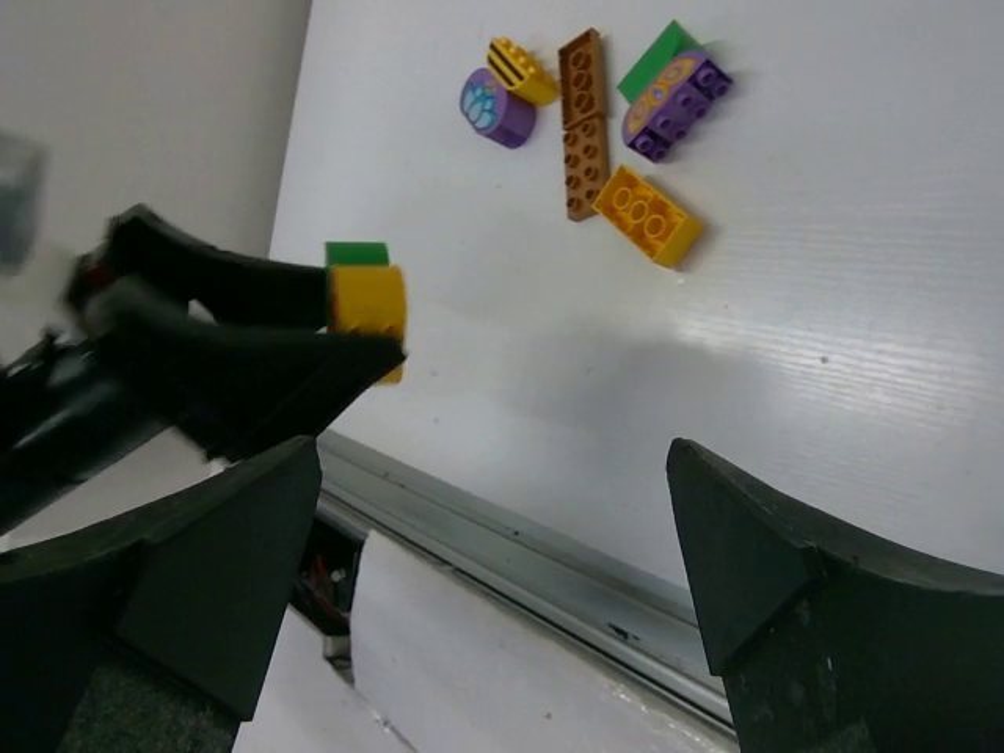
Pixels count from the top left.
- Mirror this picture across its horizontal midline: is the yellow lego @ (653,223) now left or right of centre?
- Right
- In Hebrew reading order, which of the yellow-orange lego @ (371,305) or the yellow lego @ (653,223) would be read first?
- The yellow lego
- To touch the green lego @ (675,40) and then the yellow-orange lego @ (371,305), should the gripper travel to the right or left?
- Left
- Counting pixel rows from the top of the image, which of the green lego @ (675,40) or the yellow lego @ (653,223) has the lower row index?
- The green lego
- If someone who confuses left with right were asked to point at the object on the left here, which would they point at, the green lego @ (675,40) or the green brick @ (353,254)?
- The green lego
